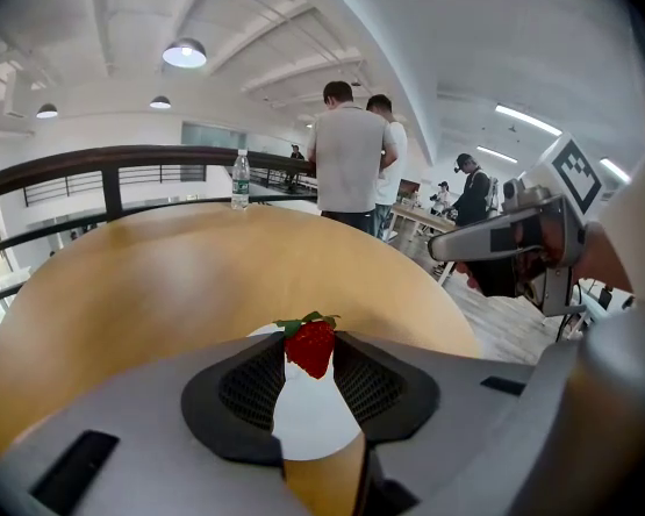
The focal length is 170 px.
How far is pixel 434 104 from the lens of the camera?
2.785m

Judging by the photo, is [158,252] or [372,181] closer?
[158,252]

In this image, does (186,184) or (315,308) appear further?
(186,184)

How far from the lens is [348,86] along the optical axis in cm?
80.6

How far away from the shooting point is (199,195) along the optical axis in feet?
14.857

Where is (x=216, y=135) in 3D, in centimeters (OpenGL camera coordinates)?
(-345.3, 405.4, -440.6)

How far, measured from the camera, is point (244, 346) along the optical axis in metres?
0.073

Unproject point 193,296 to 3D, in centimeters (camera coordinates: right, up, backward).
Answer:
(-18.9, -6.1, -21.9)

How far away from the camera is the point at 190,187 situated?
13.920 ft

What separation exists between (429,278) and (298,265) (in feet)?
1.175

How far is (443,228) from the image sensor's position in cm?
155.2

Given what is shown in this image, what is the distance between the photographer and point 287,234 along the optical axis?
0.501 m

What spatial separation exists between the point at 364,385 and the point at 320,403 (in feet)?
0.343

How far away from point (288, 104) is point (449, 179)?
19.342 ft

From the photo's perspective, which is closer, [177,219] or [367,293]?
[367,293]

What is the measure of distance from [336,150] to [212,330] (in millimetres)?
1010

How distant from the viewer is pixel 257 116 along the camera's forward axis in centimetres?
495.8

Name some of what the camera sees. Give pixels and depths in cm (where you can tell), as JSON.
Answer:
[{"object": "plate", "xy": [315, 417]}, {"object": "water bottle", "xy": [241, 179]}, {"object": "dark railing", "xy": [74, 164]}, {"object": "strawberry", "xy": [310, 345], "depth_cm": 10.0}]
